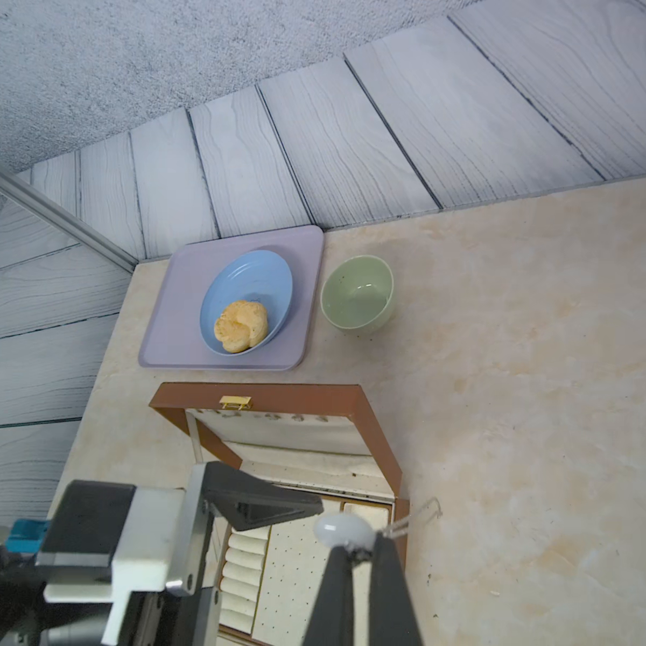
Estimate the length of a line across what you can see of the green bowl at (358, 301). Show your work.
True span: about 11.2 cm
Opposite edges: (321, 294), (394, 294)
Apparent span = 394 - 321 = 73 px
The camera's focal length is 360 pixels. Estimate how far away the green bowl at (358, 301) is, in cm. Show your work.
Depth = focal length * true span / apparent span = 360 * 11.2 / 73 = 55.2 cm
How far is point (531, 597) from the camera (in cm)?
37.8
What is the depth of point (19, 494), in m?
0.674
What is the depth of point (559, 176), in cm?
50.1
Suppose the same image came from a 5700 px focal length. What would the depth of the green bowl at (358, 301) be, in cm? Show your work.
Depth = focal length * true span / apparent span = 5700 * 11.2 / 73 = 874.5 cm
